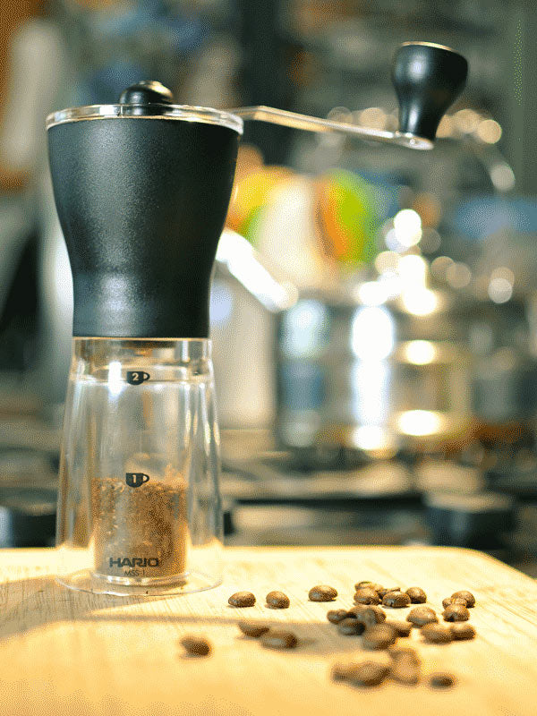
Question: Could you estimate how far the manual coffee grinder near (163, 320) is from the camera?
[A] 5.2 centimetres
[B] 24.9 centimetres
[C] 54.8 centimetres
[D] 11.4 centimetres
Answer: [C]

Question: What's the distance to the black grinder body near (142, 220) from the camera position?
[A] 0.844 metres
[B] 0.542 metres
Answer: [B]

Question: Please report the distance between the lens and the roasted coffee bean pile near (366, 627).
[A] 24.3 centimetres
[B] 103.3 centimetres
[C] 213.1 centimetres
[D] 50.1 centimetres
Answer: [D]

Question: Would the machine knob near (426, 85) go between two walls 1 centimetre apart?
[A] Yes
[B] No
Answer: [B]

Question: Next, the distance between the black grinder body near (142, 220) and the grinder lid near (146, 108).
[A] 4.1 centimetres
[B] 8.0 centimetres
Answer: [A]

